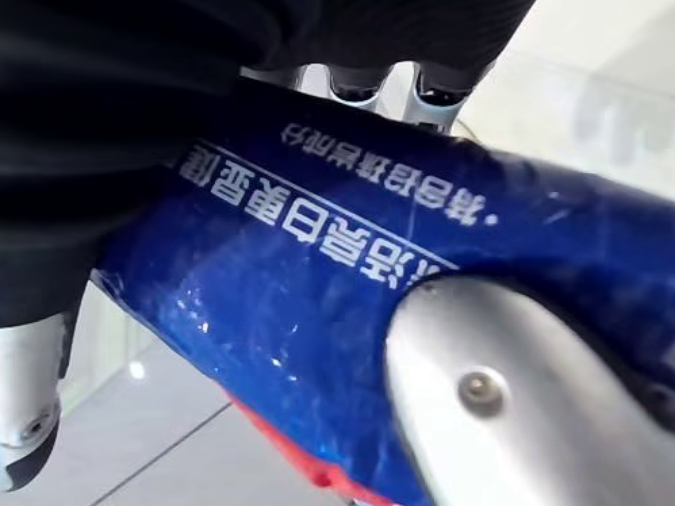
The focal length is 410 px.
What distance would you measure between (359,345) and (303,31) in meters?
0.05

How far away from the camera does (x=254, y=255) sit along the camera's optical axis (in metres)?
0.07

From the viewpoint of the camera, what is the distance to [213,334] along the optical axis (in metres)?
0.07

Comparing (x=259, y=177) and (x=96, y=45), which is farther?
(x=259, y=177)

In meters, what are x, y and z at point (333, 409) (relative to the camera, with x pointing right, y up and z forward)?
(-0.001, -0.025, 0.063)

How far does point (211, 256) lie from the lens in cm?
7.1

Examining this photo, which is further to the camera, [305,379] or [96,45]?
[305,379]

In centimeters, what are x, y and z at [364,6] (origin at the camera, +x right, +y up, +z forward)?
(0.4, 3.7, 6.3)

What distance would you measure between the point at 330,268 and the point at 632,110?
0.20m

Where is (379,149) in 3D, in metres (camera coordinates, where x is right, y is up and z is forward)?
(0.006, 0.016, 0.064)

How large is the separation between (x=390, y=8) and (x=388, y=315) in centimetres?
4.6

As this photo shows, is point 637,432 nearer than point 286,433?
Yes

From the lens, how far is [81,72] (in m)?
0.04

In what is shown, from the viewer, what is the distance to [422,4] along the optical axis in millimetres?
66

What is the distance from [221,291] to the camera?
7.0 centimetres

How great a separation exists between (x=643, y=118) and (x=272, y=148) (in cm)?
19.4

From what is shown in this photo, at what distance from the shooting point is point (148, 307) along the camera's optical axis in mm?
73

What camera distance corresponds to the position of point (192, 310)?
70 millimetres

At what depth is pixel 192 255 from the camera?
72 millimetres

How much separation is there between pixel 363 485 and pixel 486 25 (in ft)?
0.26
